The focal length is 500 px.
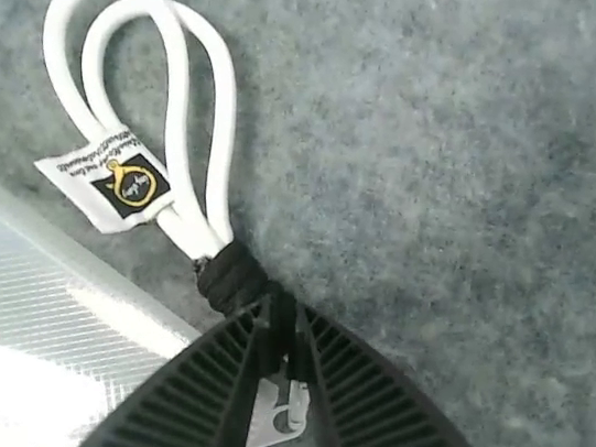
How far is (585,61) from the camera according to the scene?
15.0cm

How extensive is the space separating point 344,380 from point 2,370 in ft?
0.280

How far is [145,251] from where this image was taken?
0.470ft

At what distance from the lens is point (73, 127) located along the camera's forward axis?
149 mm

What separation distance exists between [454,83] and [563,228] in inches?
2.13

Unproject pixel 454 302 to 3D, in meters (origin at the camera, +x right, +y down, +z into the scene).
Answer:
(0.045, 0.023, 0.140)

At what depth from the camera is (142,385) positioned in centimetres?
9.7

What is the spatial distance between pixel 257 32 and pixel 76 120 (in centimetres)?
5.8

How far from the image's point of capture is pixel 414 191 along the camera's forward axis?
0.145 meters

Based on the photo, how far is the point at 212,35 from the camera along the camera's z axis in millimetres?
146

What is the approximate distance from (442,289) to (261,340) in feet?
0.185

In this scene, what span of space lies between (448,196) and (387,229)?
21 millimetres

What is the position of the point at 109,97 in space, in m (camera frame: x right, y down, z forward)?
(-0.055, -0.037, 0.150)

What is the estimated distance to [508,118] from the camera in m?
0.148

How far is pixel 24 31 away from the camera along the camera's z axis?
15.3 centimetres

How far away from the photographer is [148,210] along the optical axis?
140 millimetres

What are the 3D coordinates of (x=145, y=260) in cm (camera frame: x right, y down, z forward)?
(-4.3, 1.0, 14.3)

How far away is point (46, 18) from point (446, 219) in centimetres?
12.8
